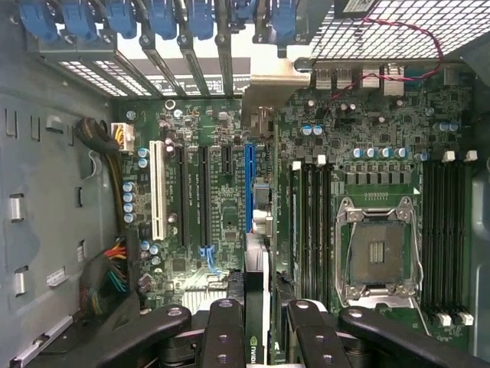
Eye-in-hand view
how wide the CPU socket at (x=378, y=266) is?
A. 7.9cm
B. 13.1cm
A.
